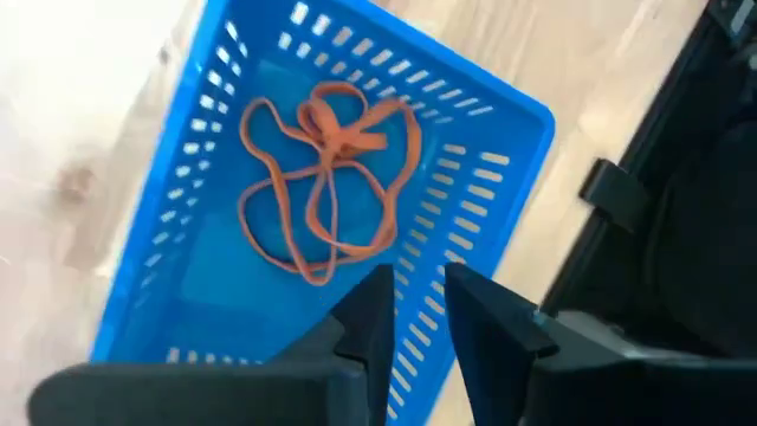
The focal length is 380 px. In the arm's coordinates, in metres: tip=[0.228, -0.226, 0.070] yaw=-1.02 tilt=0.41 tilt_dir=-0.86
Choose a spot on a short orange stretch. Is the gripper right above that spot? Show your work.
Short orange stretch: at (340, 142)
Spot straight below the gripper: (343, 220)
Gap right in the image: about -0.004 m
Gap up in the image: about 0.035 m
Image right, in the arm's axes = (cos(yaw), sin(yaw)) = (cos(-1.02), sin(-1.02)) = (0.523, -0.852)
Image up, in the arm's axes = (-sin(yaw), cos(yaw)) = (0.852, 0.523)
Move = gap right * image right + gap up * image up = -0.004 * (0.523, -0.852) + 0.035 * (0.852, 0.523) = (0.028, 0.022) m
Goal = tip + move = (0.228, -0.226) + (0.028, 0.022) = (0.256, -0.204) m
Length of the move = sqrt(0.028^2 + 0.022^2) = 0.036 m
Lined up (within 0.02 m)? 0.036 >= 0.02, so no
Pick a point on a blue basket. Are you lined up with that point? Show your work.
Blue basket: at (206, 307)
Spot straight below the gripper: (343, 220)
Gap right in the image: about -0.060 m
Gap up in the image: about -0.031 m
Image right, in the arm's axes = (cos(yaw), sin(yaw)) = (cos(-1.02), sin(-1.02)) = (0.523, -0.852)
Image up, in the arm's axes = (-sin(yaw), cos(yaw)) = (0.852, 0.523)
Move = gap right * image right + gap up * image up = -0.060 * (0.523, -0.852) + (-0.031) * (0.852, 0.523) = (-0.058, 0.035) m
Goal = tip + move = (0.228, -0.226) + (-0.058, 0.035) = (0.170, -0.191) m
Length of the move = sqrt((-0.058)^2 + 0.035^2) = 0.068 m
Lined up (within 0.02 m)? 0.068 >= 0.02, so no
